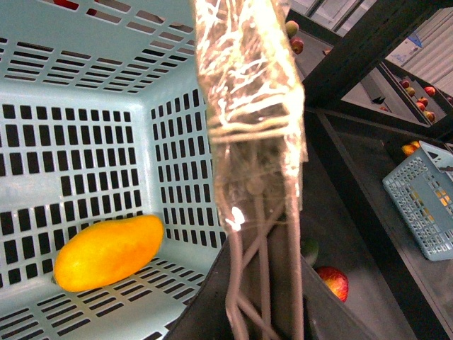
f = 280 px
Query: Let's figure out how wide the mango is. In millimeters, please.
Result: 60 mm.
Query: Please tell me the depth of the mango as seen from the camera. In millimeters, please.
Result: 259 mm.
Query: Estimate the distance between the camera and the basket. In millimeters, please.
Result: 296 mm.
